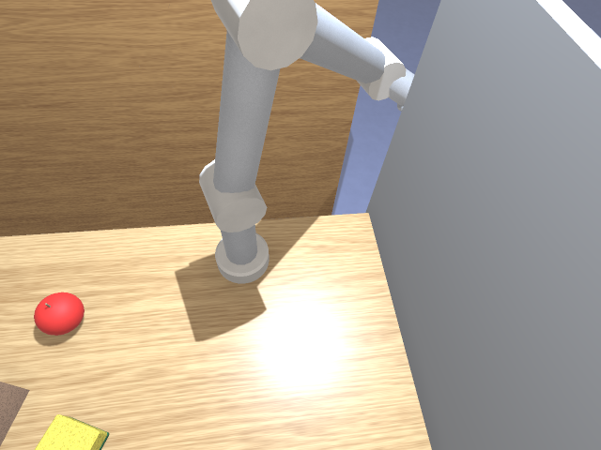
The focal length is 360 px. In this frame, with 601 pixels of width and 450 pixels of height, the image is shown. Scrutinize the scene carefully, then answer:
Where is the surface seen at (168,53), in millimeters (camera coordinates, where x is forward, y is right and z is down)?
(649, -236, -307)

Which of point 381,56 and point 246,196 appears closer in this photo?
point 246,196

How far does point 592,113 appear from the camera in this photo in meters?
0.220

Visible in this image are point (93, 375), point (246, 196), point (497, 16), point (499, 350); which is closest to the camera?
point (497, 16)

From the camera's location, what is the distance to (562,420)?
0.849 feet

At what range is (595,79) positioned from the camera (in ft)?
0.709

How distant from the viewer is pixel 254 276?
0.580m

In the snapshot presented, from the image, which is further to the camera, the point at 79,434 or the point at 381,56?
the point at 381,56

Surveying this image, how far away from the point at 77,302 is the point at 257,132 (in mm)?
380

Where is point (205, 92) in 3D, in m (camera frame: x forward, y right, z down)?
(0.723, -0.190, -0.265)

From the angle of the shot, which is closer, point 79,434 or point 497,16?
point 497,16

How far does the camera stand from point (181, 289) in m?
0.582

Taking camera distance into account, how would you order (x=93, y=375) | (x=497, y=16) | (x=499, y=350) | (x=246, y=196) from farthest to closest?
1. (x=93, y=375)
2. (x=246, y=196)
3. (x=499, y=350)
4. (x=497, y=16)

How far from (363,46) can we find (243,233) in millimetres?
285

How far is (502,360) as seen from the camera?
0.320 metres

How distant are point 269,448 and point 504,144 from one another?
0.446 meters

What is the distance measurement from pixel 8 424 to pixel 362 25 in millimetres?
800

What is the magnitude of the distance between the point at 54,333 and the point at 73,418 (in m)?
0.116

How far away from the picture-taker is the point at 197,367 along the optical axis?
1.702ft

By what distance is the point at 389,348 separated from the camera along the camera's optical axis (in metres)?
0.548

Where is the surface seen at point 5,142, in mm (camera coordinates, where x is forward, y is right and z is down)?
(767, -626, -176)

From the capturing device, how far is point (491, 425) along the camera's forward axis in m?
0.343

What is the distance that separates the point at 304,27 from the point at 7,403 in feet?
1.833
